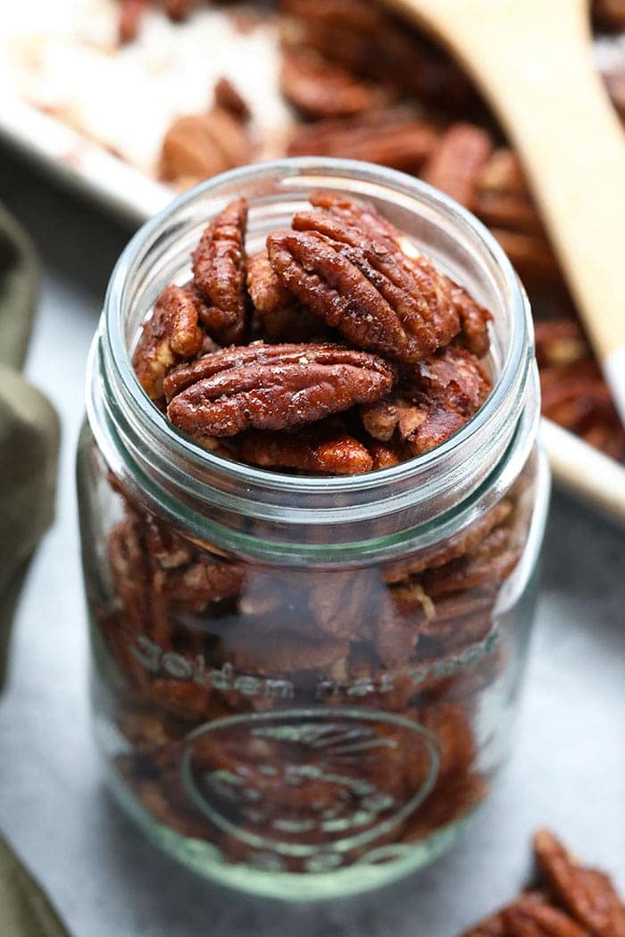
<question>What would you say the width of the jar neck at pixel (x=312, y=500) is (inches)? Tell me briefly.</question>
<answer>The jar neck at pixel (x=312, y=500): about 2.9 in.</answer>
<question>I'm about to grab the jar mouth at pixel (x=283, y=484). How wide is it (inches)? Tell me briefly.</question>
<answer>Probably around 2.8 in.</answer>
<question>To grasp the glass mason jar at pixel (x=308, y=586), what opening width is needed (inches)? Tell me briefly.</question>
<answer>It measures about 3.1 in.</answer>
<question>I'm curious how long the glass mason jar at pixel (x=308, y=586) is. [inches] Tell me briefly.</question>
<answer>It measures roughly 5.1 in.</answer>
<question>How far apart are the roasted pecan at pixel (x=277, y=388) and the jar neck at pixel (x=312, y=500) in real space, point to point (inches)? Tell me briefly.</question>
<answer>approx 0.7 in</answer>
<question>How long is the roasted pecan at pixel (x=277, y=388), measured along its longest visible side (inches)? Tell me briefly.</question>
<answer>1.4 in or so.</answer>
